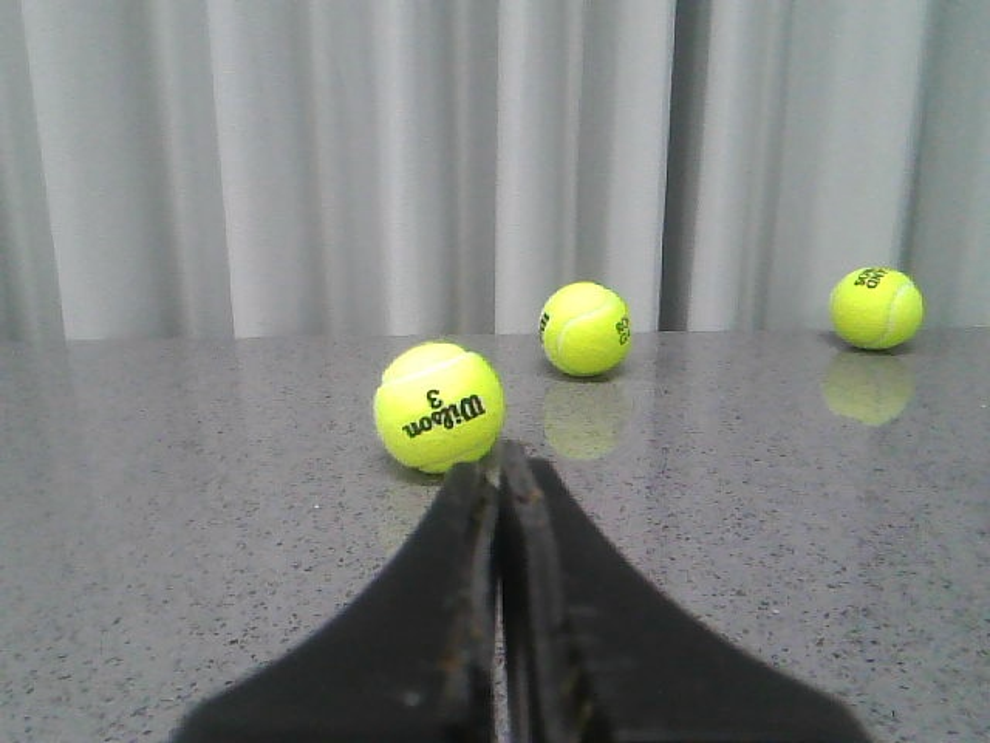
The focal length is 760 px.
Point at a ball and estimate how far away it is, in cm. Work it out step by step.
Location: (438, 398)
Edges: (376, 427), (500, 384)
Span in pixels = sqrt((500 - 376)**2 + (427 - 384)**2) = 131 px
Actual span ~ 6.7 cm
Depth = focal length * actual span / span in pixels = 760 * 6.7 / 131 = 38.9 cm
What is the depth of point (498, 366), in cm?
58.7
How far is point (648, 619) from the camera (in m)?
0.073
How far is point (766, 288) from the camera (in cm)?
70.7
